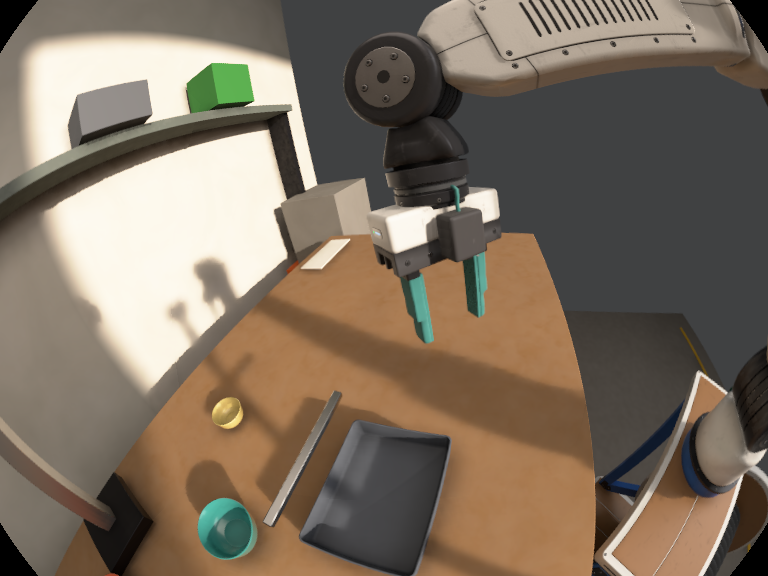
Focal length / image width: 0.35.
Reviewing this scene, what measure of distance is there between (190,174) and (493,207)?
123.4cm

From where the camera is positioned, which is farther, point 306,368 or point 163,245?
point 163,245

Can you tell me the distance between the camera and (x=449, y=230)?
0.620 feet

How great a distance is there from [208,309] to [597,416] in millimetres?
2028

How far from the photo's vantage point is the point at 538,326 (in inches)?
22.51

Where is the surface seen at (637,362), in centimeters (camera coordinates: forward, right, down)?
(117.1, 165.3, 48.6)

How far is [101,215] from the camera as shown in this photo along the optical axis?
548 millimetres

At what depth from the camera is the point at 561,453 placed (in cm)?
31.6

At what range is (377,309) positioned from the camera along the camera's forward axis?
2.436 ft

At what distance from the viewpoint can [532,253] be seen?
0.865m

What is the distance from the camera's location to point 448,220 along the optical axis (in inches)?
7.30

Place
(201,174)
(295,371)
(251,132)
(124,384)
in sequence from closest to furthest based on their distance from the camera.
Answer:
(295,371) < (124,384) < (201,174) < (251,132)

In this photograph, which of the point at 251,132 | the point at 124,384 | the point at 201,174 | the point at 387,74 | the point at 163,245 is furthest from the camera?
the point at 251,132

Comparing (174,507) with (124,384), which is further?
(124,384)

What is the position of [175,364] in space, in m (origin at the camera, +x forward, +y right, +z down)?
(0.879, -0.882, 0.323)

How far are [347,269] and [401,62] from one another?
0.858 meters

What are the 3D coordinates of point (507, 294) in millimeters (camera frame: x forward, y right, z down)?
(698, 342, 18)

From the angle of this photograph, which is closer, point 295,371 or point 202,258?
point 295,371

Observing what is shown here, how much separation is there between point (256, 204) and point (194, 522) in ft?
4.617

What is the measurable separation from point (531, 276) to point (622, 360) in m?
1.294

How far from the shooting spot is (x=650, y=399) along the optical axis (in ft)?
3.070

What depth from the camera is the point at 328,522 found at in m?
0.287

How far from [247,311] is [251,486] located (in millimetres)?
1094
